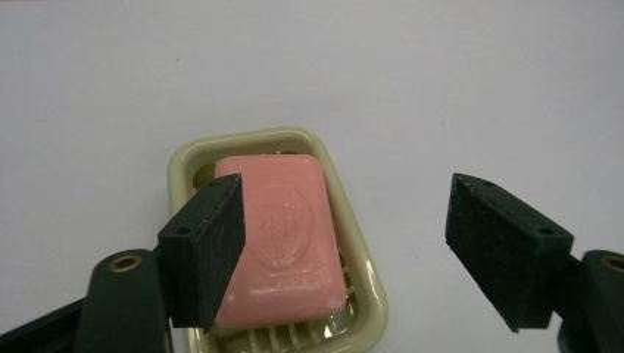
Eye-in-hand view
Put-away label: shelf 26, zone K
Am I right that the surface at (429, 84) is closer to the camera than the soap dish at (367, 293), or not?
no

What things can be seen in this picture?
A pink bar of soap in a pale green soap dish on a plain light surface, with black gripper fingers at the sides.

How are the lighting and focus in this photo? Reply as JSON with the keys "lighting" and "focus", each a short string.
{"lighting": "soft and a little dim", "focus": "slightly soft but clear enough"}

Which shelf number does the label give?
Shelf 26

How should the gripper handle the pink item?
Grip it by its sides, gently but firmly, because soap can be slippery and easily dented.

